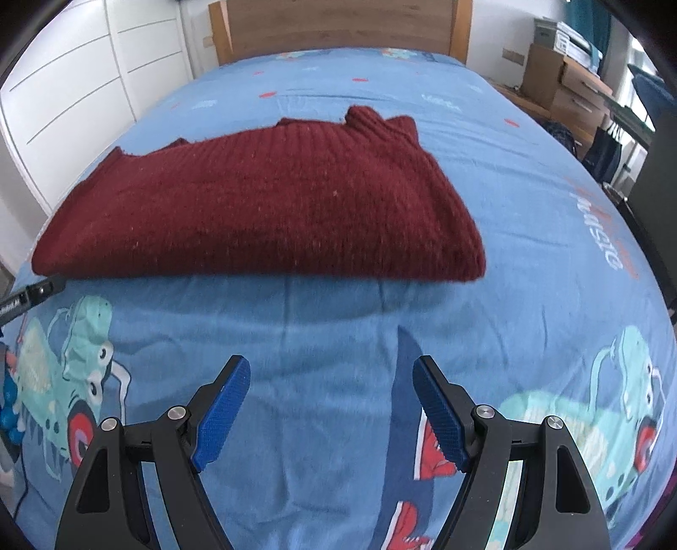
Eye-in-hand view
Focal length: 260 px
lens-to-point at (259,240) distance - 16.2 cm
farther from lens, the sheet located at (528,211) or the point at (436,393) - the sheet located at (528,211)
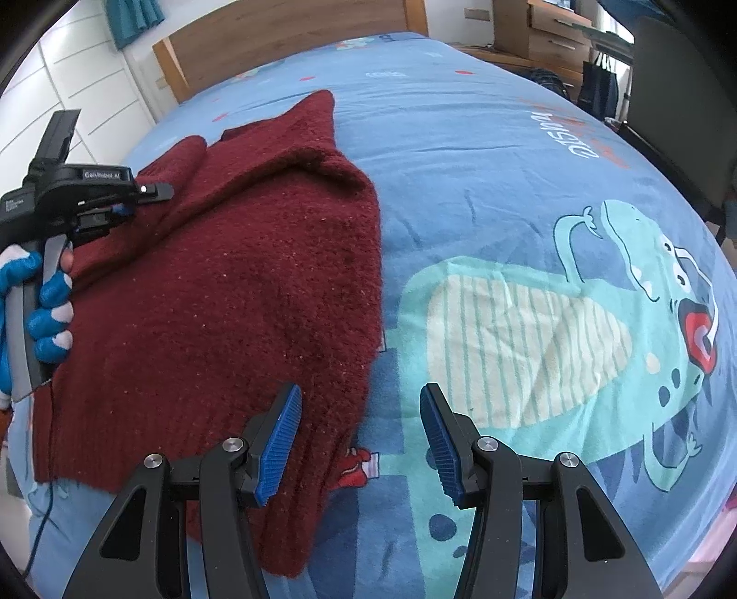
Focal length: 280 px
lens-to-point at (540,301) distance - 14.2 cm
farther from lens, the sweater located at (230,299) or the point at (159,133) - the point at (159,133)
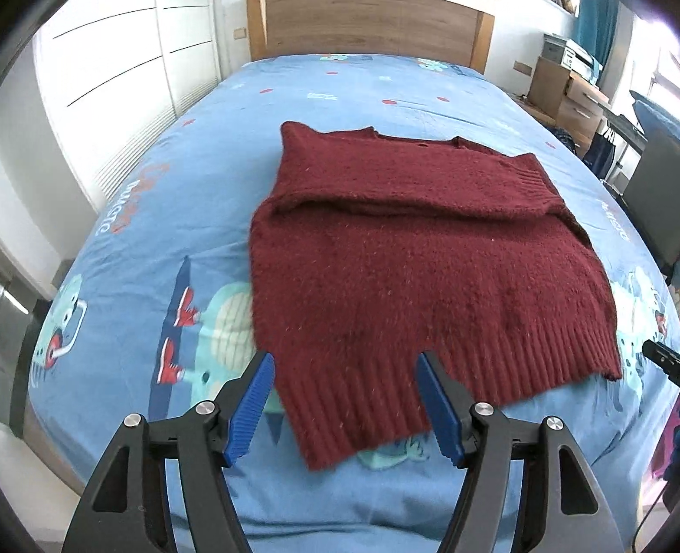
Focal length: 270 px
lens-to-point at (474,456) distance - 5.1 cm
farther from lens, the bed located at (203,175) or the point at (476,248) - the bed located at (203,175)
